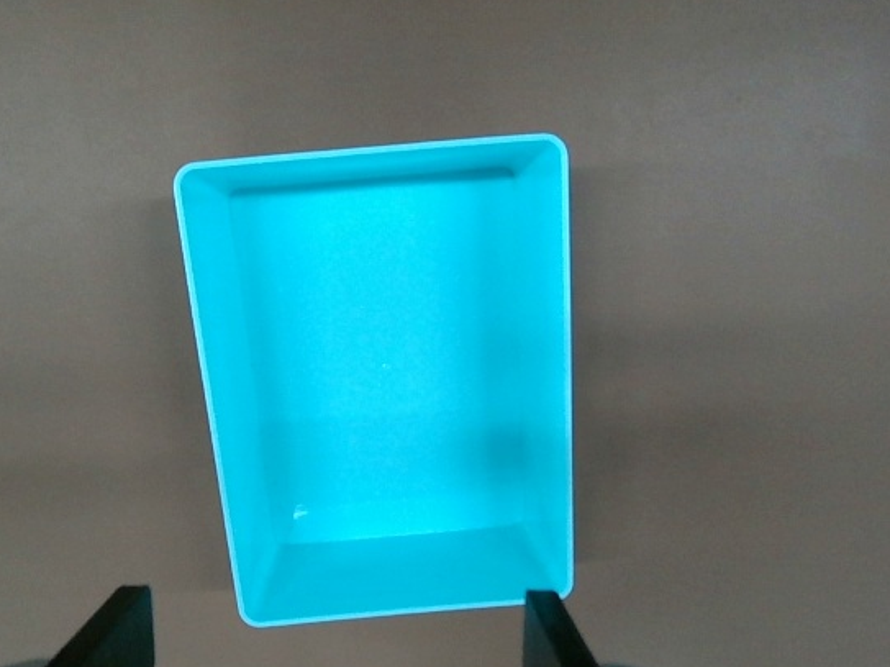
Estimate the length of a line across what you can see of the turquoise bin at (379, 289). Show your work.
Actual size ≈ 21.4 cm
Edges: (205, 396), (571, 364)
Apparent size = √((571 - 205)² + (396 - 364)²) = 367 px
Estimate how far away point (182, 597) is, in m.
0.489
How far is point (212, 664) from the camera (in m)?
0.502
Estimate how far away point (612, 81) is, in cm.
41.1
